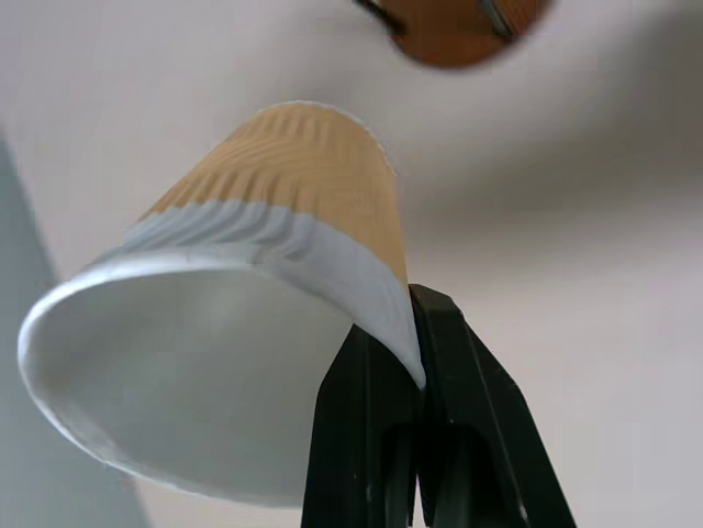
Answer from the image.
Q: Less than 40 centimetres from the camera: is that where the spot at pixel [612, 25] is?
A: Yes.
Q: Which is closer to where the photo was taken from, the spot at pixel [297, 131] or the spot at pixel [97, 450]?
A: The spot at pixel [97, 450].
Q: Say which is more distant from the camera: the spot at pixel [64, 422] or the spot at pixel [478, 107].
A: The spot at pixel [478, 107].
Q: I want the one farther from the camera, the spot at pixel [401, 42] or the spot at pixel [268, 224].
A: The spot at pixel [401, 42].
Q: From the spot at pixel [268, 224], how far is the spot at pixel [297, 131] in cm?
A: 5.8 centimetres.
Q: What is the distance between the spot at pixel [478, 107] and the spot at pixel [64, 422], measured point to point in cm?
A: 24.2 centimetres.
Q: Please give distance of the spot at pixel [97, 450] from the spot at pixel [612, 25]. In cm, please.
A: 26.6 centimetres.
